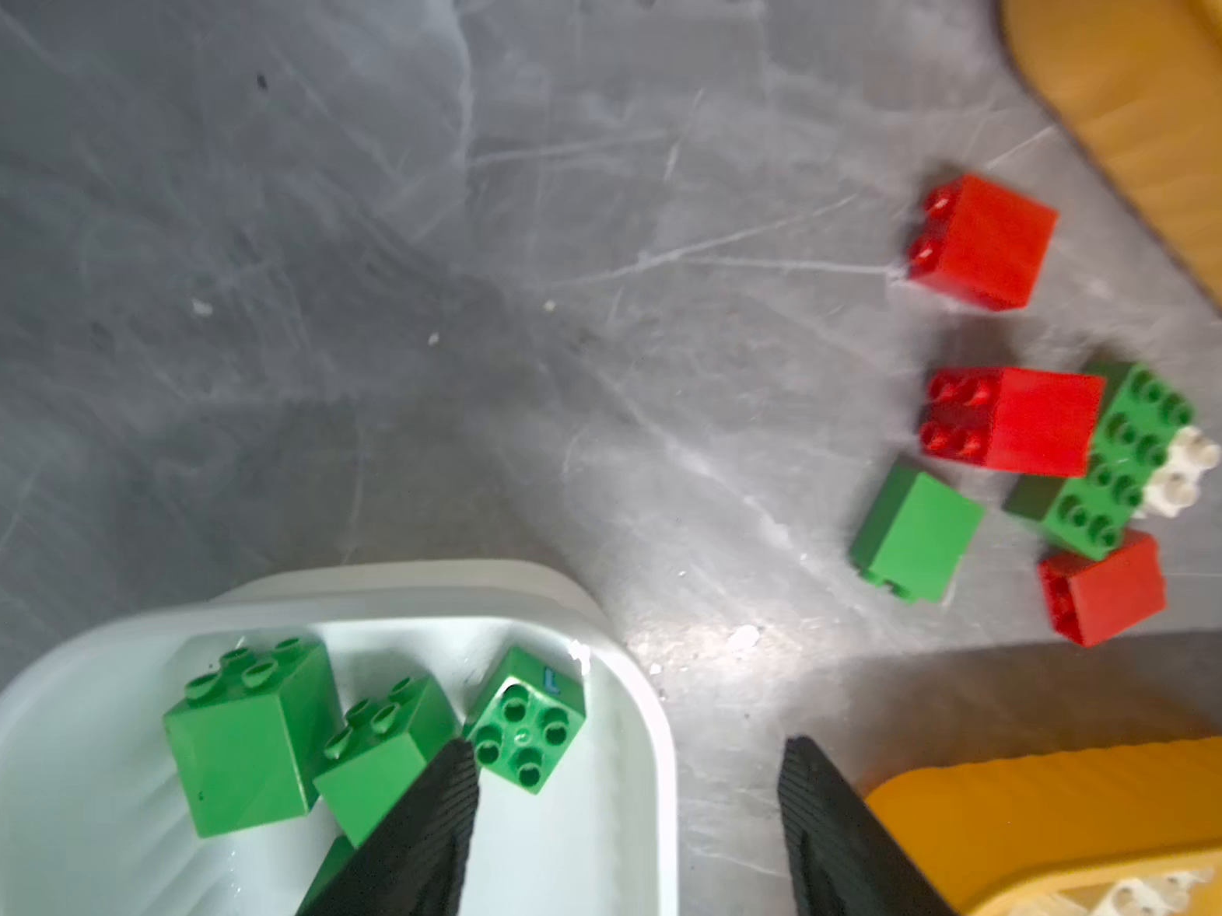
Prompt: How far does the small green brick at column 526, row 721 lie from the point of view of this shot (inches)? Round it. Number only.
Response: 7

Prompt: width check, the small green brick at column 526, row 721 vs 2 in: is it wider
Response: no

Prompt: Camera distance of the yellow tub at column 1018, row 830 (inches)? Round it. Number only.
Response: 7

